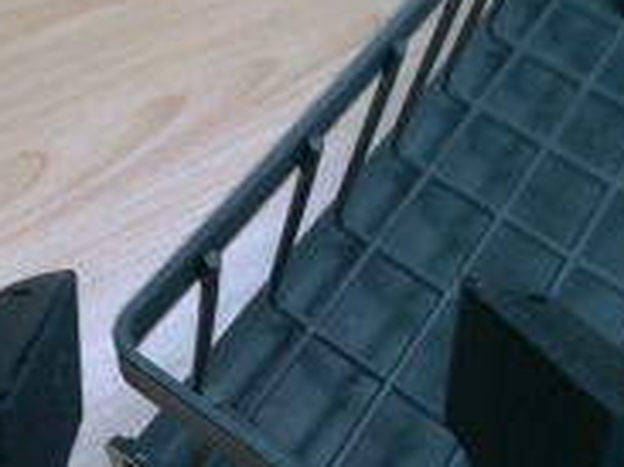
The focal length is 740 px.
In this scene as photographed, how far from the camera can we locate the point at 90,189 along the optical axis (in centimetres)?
22.4

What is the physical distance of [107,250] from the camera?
0.215 metres

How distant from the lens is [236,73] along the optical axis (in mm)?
260

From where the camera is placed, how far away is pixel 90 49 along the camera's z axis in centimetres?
25.4

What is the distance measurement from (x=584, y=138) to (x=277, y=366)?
0.134 m

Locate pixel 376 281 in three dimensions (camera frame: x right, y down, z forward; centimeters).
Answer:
(1.8, 1.4, 22.3)

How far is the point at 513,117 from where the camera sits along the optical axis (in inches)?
10.36

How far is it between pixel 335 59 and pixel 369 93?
0.021 metres

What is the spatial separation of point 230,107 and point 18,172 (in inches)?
2.89

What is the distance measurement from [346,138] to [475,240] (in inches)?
2.11

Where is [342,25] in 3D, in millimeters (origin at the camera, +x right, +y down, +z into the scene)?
(10, -76, 282)

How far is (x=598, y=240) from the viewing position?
0.247 metres

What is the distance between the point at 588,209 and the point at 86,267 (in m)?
0.157

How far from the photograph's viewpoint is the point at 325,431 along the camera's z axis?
0.642ft

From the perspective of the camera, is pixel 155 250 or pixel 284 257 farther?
pixel 155 250

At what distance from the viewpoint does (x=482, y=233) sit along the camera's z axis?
23.6 centimetres

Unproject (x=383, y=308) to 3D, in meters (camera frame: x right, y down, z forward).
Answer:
(0.020, 0.022, 0.219)

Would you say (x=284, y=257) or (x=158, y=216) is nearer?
(x=284, y=257)

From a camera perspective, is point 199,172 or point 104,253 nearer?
point 104,253

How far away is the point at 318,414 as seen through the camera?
198mm

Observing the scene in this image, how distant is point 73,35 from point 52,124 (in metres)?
0.040
